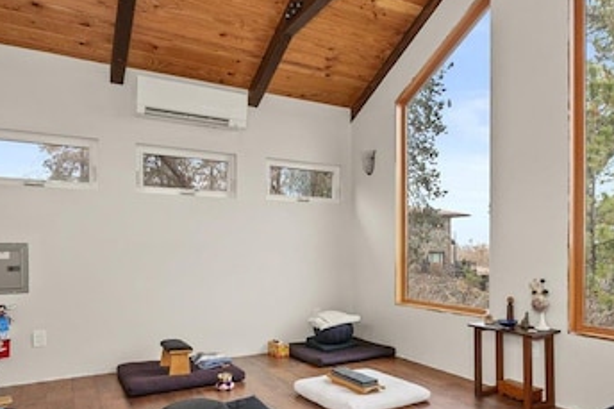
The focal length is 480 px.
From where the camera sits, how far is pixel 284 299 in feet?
17.4

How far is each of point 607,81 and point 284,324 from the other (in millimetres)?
3787

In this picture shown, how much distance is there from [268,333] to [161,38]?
10.0 feet

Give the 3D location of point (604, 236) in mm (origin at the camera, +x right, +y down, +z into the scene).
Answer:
(2041, 224, 3128)

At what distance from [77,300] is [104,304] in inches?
8.5

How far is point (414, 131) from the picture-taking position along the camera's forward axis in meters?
5.01

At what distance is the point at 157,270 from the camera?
15.4 ft

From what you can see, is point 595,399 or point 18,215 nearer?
point 595,399

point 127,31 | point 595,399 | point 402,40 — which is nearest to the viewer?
point 595,399

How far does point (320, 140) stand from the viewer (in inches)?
223

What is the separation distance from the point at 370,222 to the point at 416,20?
7.00ft

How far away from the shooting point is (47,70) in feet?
14.7

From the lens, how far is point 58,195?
4.39 metres

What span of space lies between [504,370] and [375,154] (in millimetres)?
2738

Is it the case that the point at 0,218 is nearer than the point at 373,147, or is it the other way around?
the point at 0,218

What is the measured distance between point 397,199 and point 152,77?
2635mm

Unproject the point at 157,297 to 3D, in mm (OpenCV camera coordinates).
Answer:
(-1398, 904, 4675)

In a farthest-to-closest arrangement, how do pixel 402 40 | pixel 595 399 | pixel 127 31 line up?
pixel 402 40 > pixel 127 31 > pixel 595 399

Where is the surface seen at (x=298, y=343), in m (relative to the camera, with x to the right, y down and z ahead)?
(-0.07, 1.55, 5.23)

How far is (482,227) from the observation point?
13.4 ft

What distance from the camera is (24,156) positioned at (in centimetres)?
437

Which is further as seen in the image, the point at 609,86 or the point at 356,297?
the point at 356,297

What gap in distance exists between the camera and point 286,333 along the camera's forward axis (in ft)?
17.4
